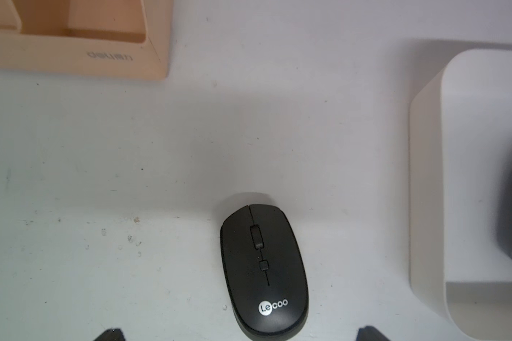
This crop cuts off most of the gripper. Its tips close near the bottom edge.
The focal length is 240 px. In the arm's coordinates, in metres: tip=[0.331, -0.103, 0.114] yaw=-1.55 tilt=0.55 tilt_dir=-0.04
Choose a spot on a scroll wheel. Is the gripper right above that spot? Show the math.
Scroll wheel: pixel (256, 235)
Where the gripper would land: (238, 286)
Offset right in the image ~ 0.014 m
Offset up in the image ~ 0.034 m
Image right, in the arm's axes = (cos(yaw), sin(yaw)) = (cos(-1.55), sin(-1.55)) = (0.021, -1.000)
Image up, in the arm's axes = (-sin(yaw), cos(yaw)) = (1.000, 0.021)
Move = offset right * image right + offset up * image up = 0.014 * (0.021, -1.000) + 0.034 * (1.000, 0.021) = (0.034, -0.013) m
Goal = tip + move = (0.331, -0.103) + (0.034, -0.013) = (0.365, -0.116) m
Length of the move = sqrt(0.034**2 + (-0.013)**2) = 0.036 m
Lined up (within 0.02 m)? 0.036 >= 0.02, so no
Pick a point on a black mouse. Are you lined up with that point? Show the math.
Black mouse: pixel (261, 256)
Where the gripper would land: (238, 286)
Offset right in the image ~ 0.016 m
Offset up in the image ~ 0.020 m
Image right, in the arm's axes = (cos(yaw), sin(yaw)) = (cos(-1.55), sin(-1.55)) = (0.021, -1.000)
Image up, in the arm's axes = (-sin(yaw), cos(yaw)) = (1.000, 0.021)
Move = offset right * image right + offset up * image up = 0.016 * (0.021, -1.000) + 0.020 * (1.000, 0.021) = (0.020, -0.016) m
Goal = tip + move = (0.331, -0.103) + (0.020, -0.016) = (0.351, -0.119) m
Length of the move = sqrt(0.020**2 + (-0.016)**2) = 0.026 m
Lined up (within 0.02 m)? 0.026 >= 0.02, so no
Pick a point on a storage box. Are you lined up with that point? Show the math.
Storage box: pixel (99, 31)
Where the gripper would land: (238, 286)
Offset right in the image ~ -0.112 m
Offset up in the image ~ 0.190 m
Image right, in the arm's axes = (cos(yaw), sin(yaw)) = (cos(-1.55), sin(-1.55)) = (0.021, -1.000)
Image up, in the arm's axes = (-sin(yaw), cos(yaw)) = (1.000, 0.021)
Move = offset right * image right + offset up * image up = -0.112 * (0.021, -1.000) + 0.190 * (1.000, 0.021) = (0.188, 0.116) m
Goal = tip + move = (0.331, -0.103) + (0.188, 0.116) = (0.519, 0.013) m
Length of the move = sqrt(0.188**2 + 0.116**2) = 0.221 m
Lined up (within 0.02 m)? 0.221 >= 0.02, so no
